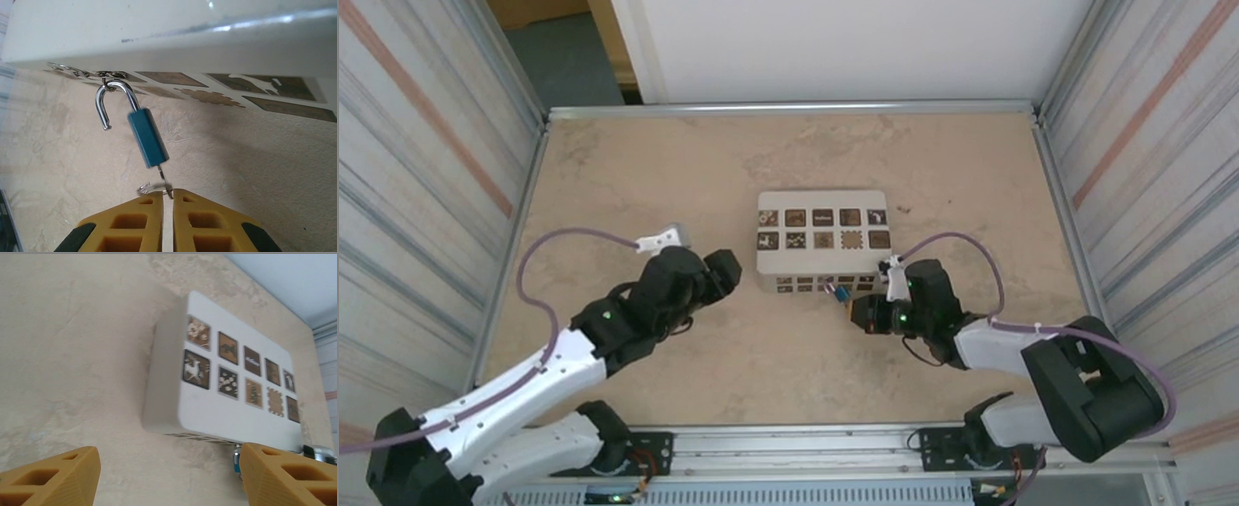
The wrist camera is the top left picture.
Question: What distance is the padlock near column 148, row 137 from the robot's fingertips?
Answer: The gap is 3.1 centimeters.

